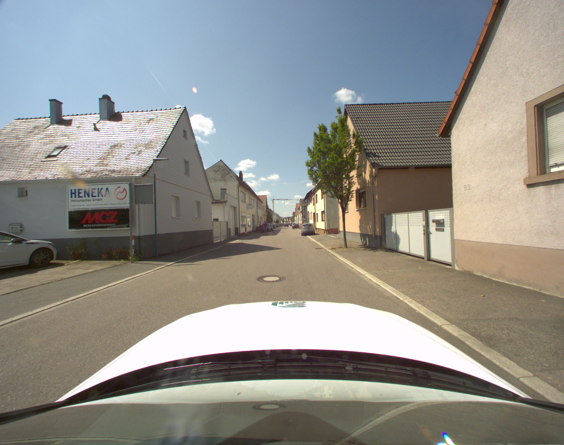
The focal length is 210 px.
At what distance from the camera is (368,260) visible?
26.5ft

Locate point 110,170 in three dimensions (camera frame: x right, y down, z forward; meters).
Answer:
(-8.74, -2.49, 10.49)

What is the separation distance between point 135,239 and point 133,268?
256 cm

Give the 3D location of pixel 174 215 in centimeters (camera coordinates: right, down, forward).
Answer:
(-681, -36, 1290)

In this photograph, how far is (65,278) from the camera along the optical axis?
646 cm

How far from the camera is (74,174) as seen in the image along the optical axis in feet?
34.0

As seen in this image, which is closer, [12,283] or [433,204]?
[12,283]

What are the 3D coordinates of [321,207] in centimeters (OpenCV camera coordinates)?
(465, -174, 2795)

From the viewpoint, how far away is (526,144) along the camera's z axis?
4187 mm

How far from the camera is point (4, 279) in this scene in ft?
21.5

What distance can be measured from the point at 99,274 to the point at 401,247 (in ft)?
37.5

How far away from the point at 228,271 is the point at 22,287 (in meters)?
5.43

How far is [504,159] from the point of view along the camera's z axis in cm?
460

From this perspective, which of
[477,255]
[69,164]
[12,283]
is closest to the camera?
[477,255]

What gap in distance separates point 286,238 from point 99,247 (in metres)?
14.5

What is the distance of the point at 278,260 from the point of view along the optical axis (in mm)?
8665

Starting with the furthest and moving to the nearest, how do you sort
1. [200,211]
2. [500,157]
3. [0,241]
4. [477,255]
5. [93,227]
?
[200,211]
[93,227]
[0,241]
[477,255]
[500,157]

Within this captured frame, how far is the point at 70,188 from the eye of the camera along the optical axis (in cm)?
993

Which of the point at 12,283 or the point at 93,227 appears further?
the point at 93,227

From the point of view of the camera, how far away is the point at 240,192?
29.5 m

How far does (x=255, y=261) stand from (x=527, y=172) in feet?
25.7

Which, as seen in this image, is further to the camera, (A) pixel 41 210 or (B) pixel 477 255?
(A) pixel 41 210

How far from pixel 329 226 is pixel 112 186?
19.5 metres
